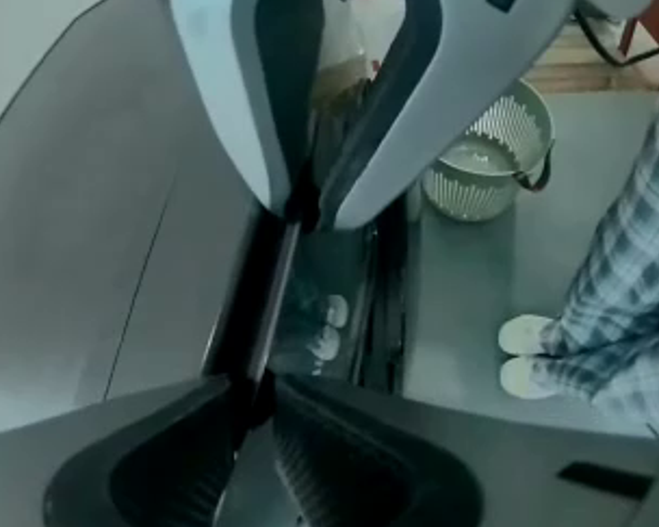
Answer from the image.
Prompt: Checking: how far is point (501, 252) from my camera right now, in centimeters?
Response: 90 centimeters

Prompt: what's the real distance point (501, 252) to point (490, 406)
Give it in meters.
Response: 0.40 meters

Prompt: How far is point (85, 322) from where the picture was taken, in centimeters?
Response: 13 centimeters

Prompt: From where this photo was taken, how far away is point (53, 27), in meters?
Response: 0.57 meters

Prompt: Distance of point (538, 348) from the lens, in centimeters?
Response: 72 centimeters

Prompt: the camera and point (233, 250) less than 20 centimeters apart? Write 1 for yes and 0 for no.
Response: 1

